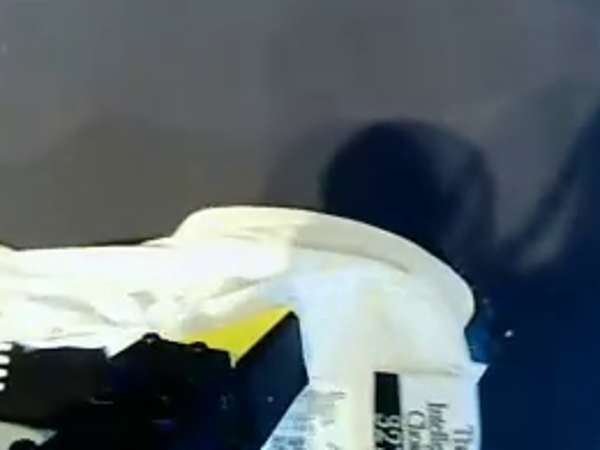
### How far off is the spot at (81, 128) from whoever took this picture in mm? A rough figure will do. Just the number.
212

### Which is farther from the spot the photo was taken from, the spot at (418, 294) or the spot at (407, 79)?
spot at (407, 79)

### Looking at this photo, what's the depth of the spot at (515, 151) in mm? A rough figure will do. Just the number.
189

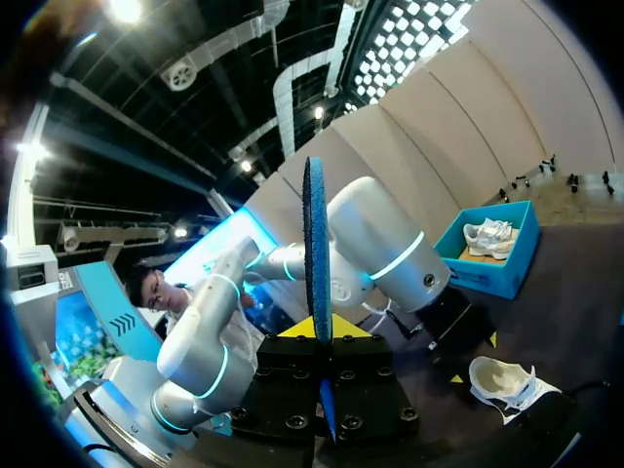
### How far off is the spot at (207, 131) from whoever took this picture in mm? A rough figure will do. Just the number.
3936

### Which is farther from the spot the photo was taken from, the spot at (365, 131) or the spot at (174, 202)?
spot at (174, 202)

### Looking at this photo, what's the depth of the spot at (480, 229) in mm? A rough figure will do. Just the number.
604

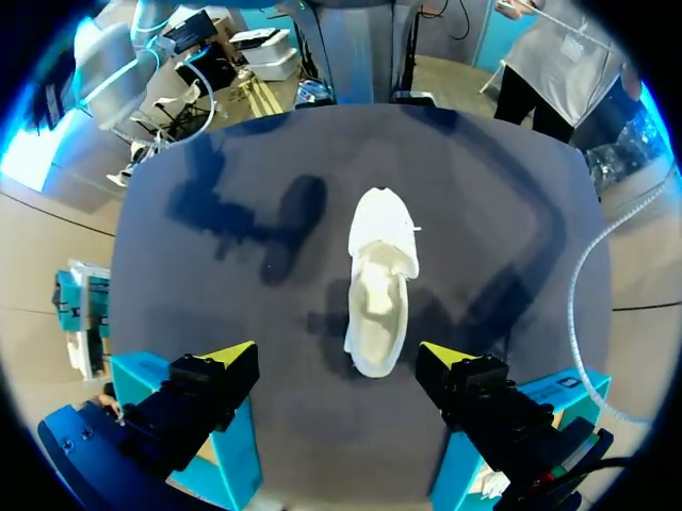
### How far off is the white shoe located at (382, 282) from whoever took this picture in mm? A rough figure will do. Just the number.
279

### Which is farther from the spot the photo was taken from, the spot at (391, 381) or the spot at (331, 205)?
spot at (331, 205)

### Looking at this photo, what's the depth of the spot at (352, 334) in mm? A rough figure will do. Just the number.
290

